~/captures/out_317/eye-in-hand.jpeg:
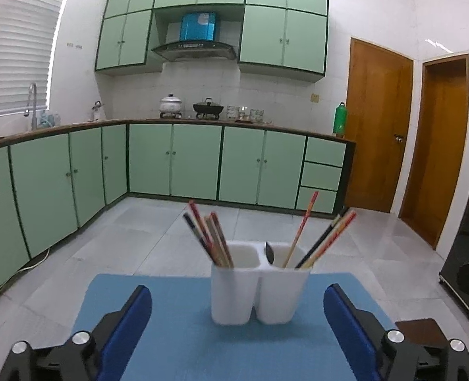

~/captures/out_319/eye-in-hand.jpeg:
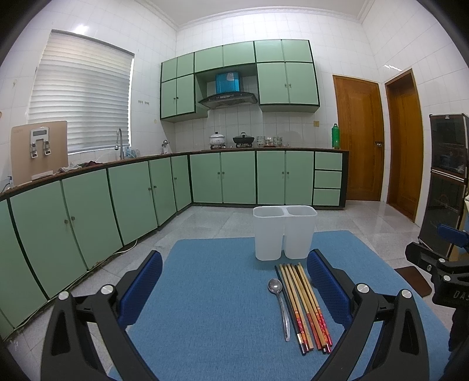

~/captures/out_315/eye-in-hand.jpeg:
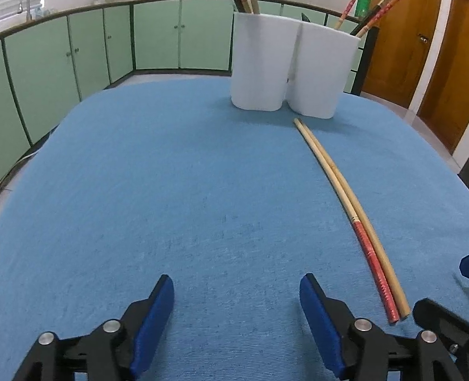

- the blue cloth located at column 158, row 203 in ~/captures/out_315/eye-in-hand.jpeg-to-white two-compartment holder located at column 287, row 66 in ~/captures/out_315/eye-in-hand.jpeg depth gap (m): 0.08
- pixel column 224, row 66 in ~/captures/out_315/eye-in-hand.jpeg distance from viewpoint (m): 1.94
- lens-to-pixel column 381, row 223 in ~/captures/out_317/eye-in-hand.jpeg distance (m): 2.26
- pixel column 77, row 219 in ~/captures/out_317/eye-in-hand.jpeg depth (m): 1.48
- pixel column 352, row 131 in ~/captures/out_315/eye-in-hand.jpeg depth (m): 0.28
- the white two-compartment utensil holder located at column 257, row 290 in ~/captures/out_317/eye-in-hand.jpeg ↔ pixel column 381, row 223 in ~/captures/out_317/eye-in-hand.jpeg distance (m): 2.46
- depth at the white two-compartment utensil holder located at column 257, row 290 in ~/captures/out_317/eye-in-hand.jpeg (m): 0.34
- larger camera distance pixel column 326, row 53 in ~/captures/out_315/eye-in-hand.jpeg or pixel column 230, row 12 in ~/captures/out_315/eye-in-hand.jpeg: pixel column 230, row 12 in ~/captures/out_315/eye-in-hand.jpeg
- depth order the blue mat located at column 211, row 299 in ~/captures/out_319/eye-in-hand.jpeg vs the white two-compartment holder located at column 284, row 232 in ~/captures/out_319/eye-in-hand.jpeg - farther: white two-compartment holder
